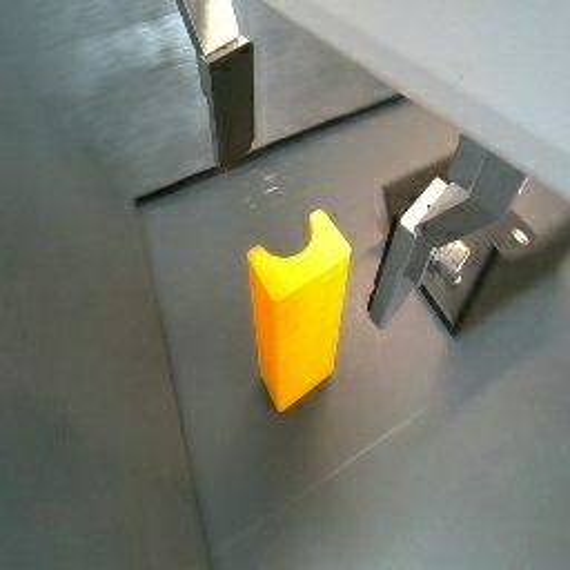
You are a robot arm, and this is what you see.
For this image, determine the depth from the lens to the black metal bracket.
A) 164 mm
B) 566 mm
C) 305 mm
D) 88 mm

C

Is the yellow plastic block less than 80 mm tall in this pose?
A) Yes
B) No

B

